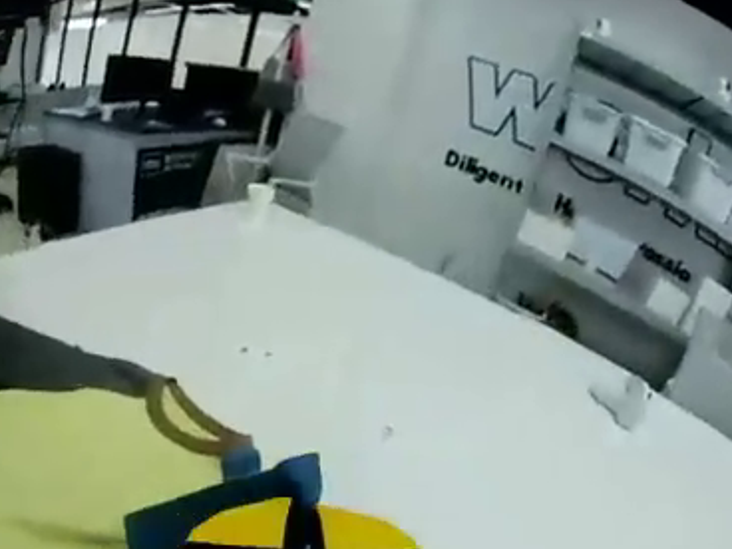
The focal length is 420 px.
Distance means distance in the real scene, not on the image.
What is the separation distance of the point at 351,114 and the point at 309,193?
2.277 ft

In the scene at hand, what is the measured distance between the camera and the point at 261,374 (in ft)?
1.71

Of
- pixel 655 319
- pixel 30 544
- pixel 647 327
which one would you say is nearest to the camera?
pixel 30 544

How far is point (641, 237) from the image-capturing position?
7.007 ft

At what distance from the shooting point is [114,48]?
4024mm

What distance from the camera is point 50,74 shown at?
4271 millimetres

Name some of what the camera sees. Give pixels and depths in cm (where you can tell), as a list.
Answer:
- yellow garment (2, 480): 24.1 cm
- blue-lined sleeve (158, 542)

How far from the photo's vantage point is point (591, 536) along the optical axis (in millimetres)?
407

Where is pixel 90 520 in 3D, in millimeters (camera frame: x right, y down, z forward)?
(-224, 205, 251)

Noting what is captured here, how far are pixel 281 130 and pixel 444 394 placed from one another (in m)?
2.38

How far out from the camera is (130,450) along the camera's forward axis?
336 mm

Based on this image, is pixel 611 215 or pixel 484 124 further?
pixel 484 124

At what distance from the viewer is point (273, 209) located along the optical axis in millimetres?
1164

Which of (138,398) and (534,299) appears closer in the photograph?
(138,398)

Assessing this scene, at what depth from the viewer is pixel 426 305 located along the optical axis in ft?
2.85

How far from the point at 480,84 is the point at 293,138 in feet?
3.96

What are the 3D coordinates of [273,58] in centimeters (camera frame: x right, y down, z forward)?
(-53.6, -139.9, 240.4)

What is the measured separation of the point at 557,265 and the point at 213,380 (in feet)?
5.90
